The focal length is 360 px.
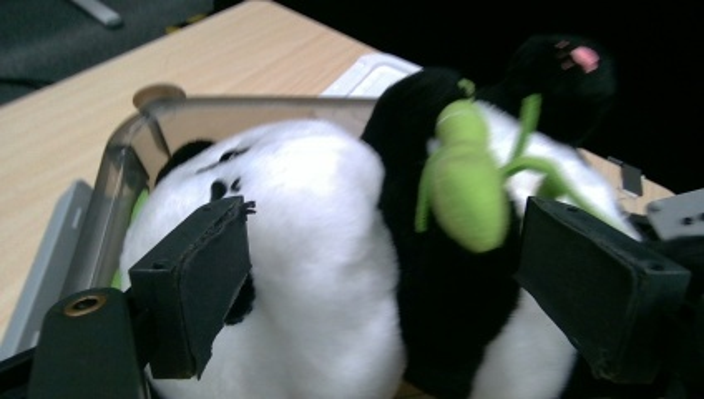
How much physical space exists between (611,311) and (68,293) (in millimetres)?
152

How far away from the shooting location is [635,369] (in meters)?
0.064

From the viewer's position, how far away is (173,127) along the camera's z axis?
0.172 metres

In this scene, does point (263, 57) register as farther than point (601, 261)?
Yes

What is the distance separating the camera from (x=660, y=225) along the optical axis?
0.193 metres

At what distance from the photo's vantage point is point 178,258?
0.215 ft

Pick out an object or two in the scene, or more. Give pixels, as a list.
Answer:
- panda [332,275]

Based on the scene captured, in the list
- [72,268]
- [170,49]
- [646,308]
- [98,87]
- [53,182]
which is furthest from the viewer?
[170,49]

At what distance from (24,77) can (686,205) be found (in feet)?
5.636

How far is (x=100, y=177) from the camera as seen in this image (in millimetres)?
142

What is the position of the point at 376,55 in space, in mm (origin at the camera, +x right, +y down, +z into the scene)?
(33, -182, 457)

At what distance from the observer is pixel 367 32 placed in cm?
104.6

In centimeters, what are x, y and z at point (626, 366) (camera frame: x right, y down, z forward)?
(5.0, 3.0, 6.4)

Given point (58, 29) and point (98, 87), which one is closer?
point (98, 87)

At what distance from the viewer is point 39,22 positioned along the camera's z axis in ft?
4.684

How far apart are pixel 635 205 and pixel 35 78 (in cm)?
168.1

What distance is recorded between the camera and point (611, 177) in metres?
0.402

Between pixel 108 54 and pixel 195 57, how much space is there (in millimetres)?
1286
